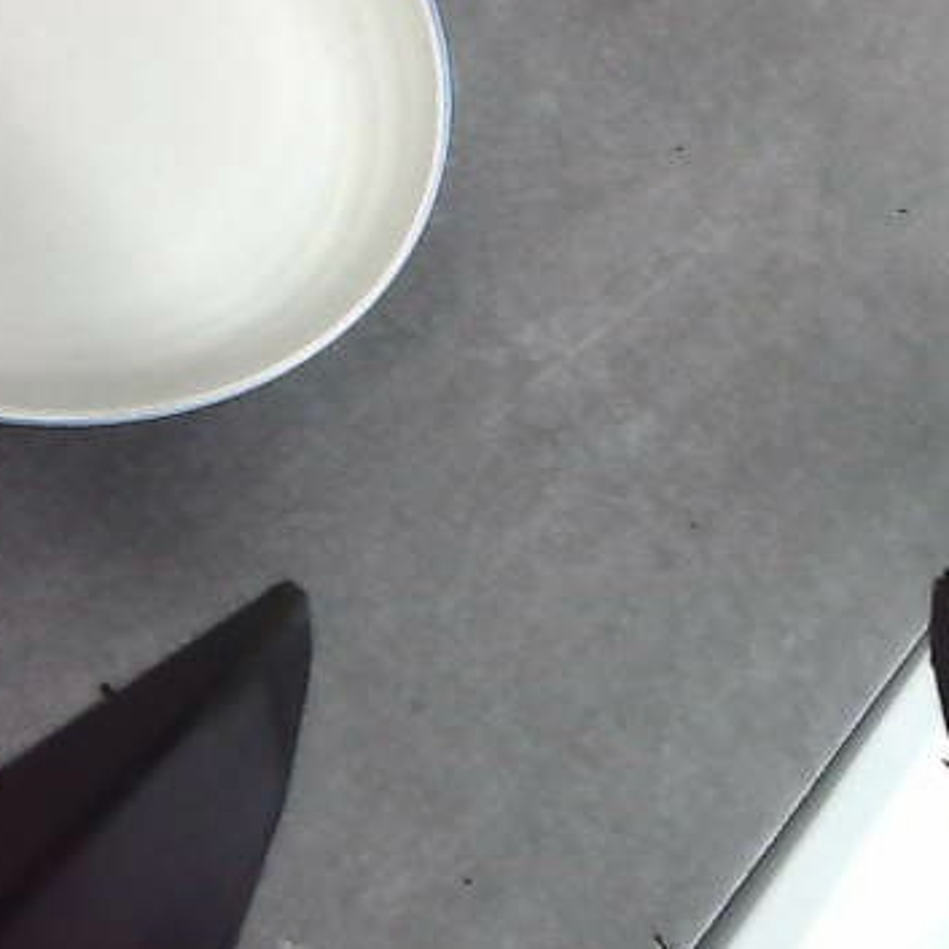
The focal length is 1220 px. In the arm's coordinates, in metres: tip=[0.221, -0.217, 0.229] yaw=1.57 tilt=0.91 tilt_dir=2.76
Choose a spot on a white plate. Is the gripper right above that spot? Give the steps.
White plate: pixel (41, 49)
Spot straight below the gripper: (257, 794)
Gap right in the image ≈ -0.079 m
Gap up in the image ≈ 0.163 m
Image right, in the arm's axes = (cos(yaw), sin(yaw)) = (cos(1.57), sin(1.57)) = (0.001, 1.000)
Image up, in the arm's axes = (-sin(yaw), cos(yaw)) = (-1.000, 0.001)
Move = gap right × image right + gap up × image up = -0.079 × (0.001, 1.000) + 0.163 × (-1.000, 0.001) = (-0.163, -0.079) m
New position = tip + move = (0.221, -0.217) + (-0.163, -0.079) = (0.058, -0.296) m
Distance to move = √((-0.163)² + (-0.079)²) = 0.181 m
Lined up (within 0.02 m)? 0.181 ≥ 0.02, so no
